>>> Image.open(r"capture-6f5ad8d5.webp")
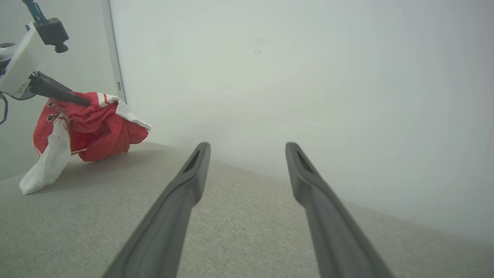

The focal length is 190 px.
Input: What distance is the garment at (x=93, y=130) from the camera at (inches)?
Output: 14.3 inches.
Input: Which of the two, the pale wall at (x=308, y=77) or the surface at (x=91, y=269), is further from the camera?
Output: The pale wall at (x=308, y=77).
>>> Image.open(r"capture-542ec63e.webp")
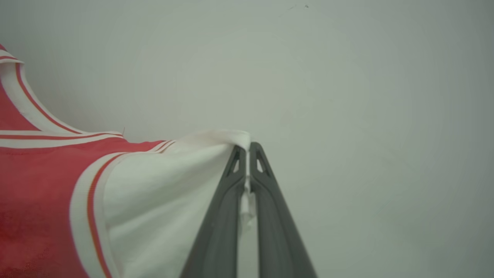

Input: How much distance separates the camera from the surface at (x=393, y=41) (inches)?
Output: 11.5 inches.
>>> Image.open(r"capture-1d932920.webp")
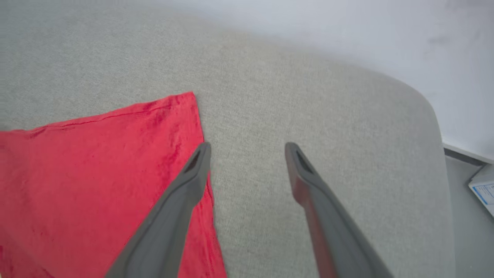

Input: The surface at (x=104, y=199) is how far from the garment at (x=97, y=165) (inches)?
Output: 1.7 inches.
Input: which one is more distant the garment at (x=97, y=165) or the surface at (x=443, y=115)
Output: The surface at (x=443, y=115).
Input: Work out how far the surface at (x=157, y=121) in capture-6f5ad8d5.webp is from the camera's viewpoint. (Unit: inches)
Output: 32.0 inches.
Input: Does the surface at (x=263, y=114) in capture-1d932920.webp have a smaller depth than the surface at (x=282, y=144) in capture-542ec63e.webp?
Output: Yes.
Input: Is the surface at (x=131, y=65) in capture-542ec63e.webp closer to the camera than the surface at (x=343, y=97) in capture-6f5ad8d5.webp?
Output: Yes.
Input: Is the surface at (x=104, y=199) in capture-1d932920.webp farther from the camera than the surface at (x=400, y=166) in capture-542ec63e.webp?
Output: No.
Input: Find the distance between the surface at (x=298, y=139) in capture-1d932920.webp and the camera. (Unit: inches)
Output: 10.3 inches.
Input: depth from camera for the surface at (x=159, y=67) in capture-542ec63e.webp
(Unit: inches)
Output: 13.2 inches.
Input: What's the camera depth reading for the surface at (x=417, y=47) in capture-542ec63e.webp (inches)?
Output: 11.3 inches.
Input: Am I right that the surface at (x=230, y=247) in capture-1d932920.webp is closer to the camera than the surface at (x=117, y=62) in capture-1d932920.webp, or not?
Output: Yes.
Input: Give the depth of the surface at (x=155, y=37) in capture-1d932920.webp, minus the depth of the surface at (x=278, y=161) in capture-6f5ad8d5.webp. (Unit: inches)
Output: -8.2 inches.
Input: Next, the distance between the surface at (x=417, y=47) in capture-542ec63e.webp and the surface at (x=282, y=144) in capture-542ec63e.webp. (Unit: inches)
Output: 10.6 inches.
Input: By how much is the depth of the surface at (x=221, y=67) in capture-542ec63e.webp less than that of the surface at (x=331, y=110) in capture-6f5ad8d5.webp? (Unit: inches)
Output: 3.7 inches.
